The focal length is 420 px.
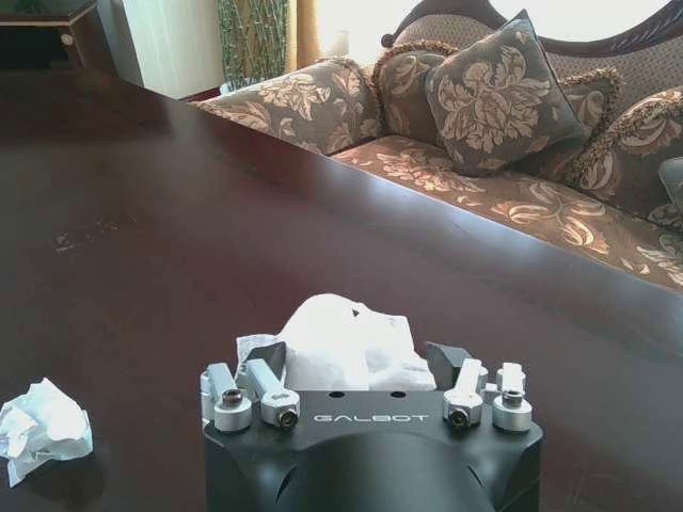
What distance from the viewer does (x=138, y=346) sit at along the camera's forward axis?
0.242 m

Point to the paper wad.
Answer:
(342, 340)

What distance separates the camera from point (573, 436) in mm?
204

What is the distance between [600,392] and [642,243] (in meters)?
0.934

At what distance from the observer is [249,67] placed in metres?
1.907

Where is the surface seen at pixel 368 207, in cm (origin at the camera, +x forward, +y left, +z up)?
(36.0, -2.7, 4.4)

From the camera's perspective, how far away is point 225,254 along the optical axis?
1.008 ft

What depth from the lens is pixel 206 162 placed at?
41.8 cm

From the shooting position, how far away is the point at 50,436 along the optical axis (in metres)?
0.170

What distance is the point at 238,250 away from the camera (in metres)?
0.311

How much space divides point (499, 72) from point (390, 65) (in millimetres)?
379

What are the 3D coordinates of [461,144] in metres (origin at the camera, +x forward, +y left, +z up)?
(1.156, -0.346, 0.317)

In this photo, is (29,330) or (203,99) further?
(203,99)

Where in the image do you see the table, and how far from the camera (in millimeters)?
(160, 212), 347 millimeters

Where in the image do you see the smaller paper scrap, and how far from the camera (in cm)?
[41,425], 17.2 cm

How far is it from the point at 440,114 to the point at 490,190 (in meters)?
0.264

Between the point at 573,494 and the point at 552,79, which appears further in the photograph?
the point at 552,79

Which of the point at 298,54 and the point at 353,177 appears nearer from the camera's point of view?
the point at 353,177

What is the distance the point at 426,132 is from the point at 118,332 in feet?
4.051

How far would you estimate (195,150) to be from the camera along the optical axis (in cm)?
43.6
